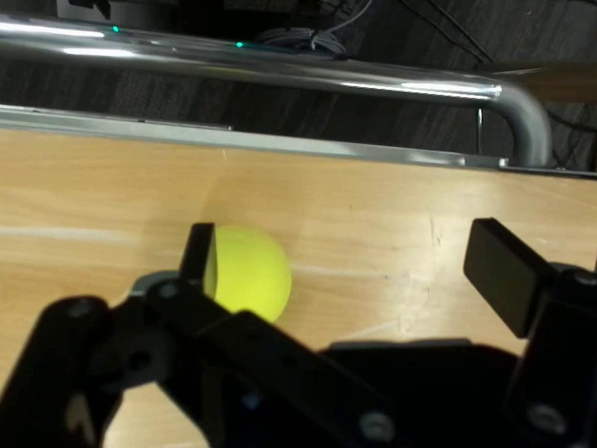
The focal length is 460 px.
<question>What is the distance between the camera and the surface at (415, 54)? Answer in meters. Round it.</question>
<answer>about 1.12 m</answer>
<question>How far does the surface at (532, 205) lie from the point of view of this shot? Answer in meters. Round it.</question>
<answer>about 0.30 m</answer>
<question>what is distance of the surface at (249, 159) to the camera
Answer in meters. Round it.</question>
<answer>about 0.27 m</answer>
<question>What depth would a depth sensor at the camera report for the surface at (438, 29)? Answer in meters. Round it.</question>
<answer>about 1.11 m</answer>
<question>Which is at a greater distance from the camera, the surface at (36, 74) or the surface at (383, 178)?</question>
<answer>the surface at (36, 74)</answer>
<question>How far away from the viewer does the surface at (57, 41) sit? Answer in meters. Round it.</question>
<answer>about 0.28 m</answer>
<question>What's the length of the vector from the surface at (57, 41) to the surface at (438, 29)? Answer in meters. Round it.</question>
<answer>about 1.02 m</answer>
<question>Measure the straight-line distance from the surface at (383, 178) to the surface at (249, 159). Answer in meters. Round it.</question>
<answer>about 0.08 m</answer>
